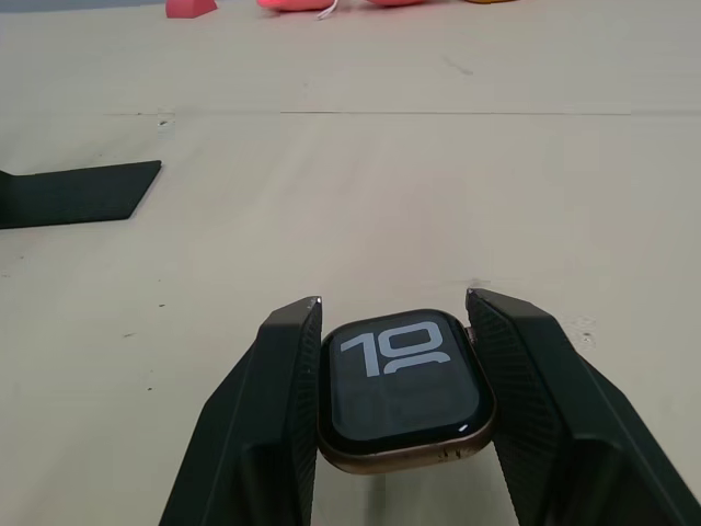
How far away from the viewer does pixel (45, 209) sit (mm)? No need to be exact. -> Around 228 mm.
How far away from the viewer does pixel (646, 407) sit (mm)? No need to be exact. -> Around 115 mm.
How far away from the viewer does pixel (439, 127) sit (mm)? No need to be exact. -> Around 252 mm.
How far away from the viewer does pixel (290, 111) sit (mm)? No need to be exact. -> Around 294 mm.
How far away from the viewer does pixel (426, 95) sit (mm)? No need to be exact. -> Around 289 mm.
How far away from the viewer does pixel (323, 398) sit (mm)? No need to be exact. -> Around 86 mm.
